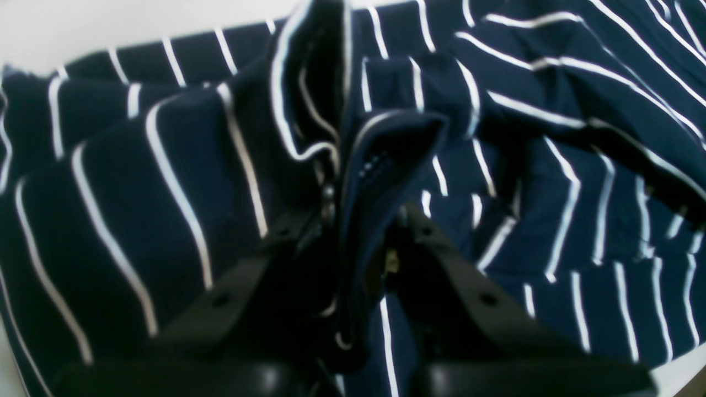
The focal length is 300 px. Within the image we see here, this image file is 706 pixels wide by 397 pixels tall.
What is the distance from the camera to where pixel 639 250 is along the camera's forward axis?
170 mm

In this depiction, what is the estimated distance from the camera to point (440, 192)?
0.152 metres

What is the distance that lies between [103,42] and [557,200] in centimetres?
25.6

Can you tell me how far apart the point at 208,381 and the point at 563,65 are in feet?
0.673

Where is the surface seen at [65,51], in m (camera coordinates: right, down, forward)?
(-0.154, -0.079, 0.154)

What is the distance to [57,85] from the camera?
0.138 metres

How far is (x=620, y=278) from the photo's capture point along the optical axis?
0.550 feet

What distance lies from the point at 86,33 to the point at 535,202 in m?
0.256

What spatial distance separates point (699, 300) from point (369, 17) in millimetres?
249

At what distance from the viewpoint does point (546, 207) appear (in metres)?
0.161

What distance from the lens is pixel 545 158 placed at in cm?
16.4

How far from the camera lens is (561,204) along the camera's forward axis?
161mm

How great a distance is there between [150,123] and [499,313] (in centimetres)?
14.5

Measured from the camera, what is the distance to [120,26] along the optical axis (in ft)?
0.514

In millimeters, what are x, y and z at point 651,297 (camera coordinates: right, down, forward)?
(166, 54, 167)

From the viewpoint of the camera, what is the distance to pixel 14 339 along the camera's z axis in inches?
4.75

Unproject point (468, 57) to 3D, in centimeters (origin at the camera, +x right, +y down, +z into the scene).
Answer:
(6.0, -7.9, 16.3)

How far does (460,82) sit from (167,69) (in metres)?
0.154
